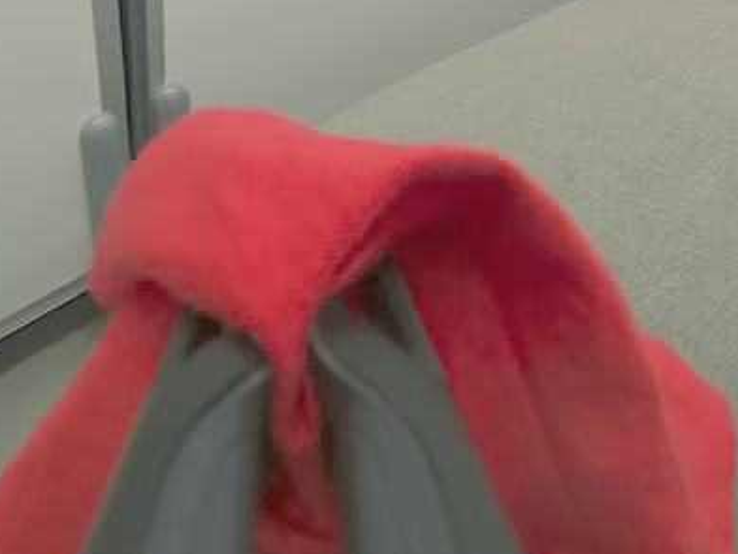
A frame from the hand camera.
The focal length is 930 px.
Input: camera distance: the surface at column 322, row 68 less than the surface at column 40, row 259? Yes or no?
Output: no
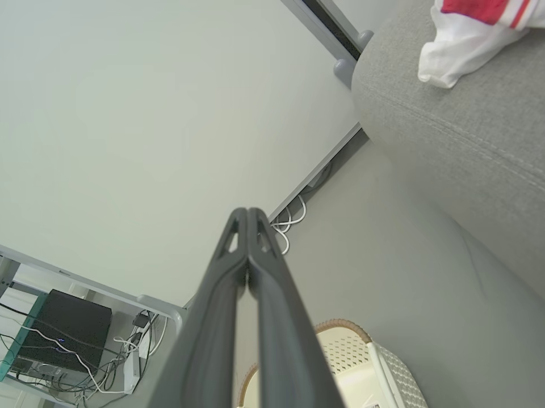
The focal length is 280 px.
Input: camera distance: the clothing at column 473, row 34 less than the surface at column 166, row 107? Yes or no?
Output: yes
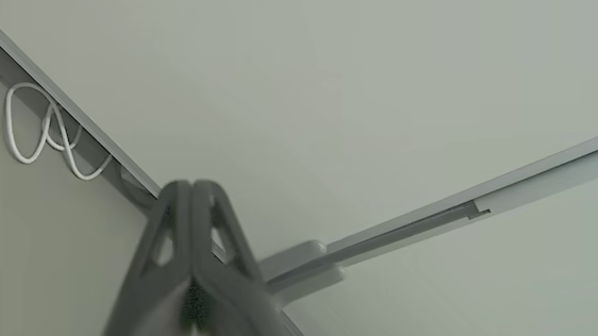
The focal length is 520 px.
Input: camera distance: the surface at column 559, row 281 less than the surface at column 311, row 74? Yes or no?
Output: no
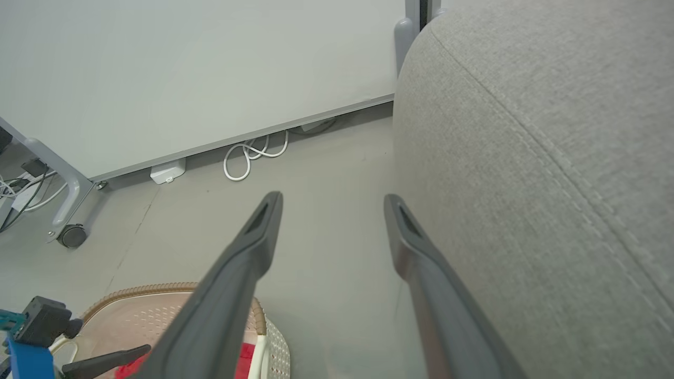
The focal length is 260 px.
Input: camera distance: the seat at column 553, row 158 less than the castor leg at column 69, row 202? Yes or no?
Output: yes
